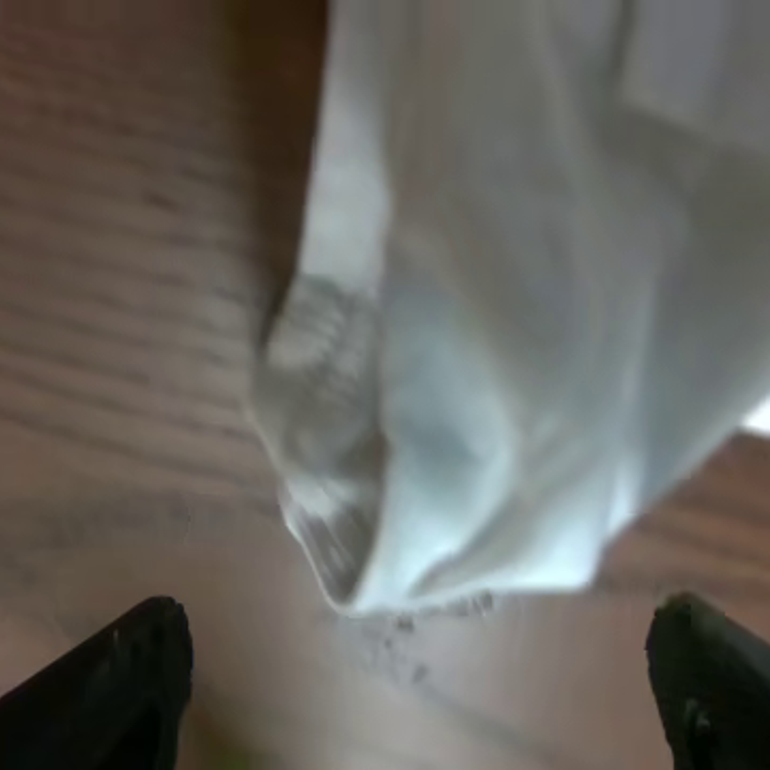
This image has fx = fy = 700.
1. What is the projected distance from the fingertips to the white fabric at pixel [542, 349] along the approach direction?
1.3 centimetres
2. I need to line up with the white fabric at pixel [542, 349]. How far sideways?
1.7 centimetres right
3. Homework: in the wrist camera image, how far above or below the gripper axis is the white fabric at pixel [542, 349]?
[A] 3.6 centimetres up
[B] 3.6 centimetres down
A
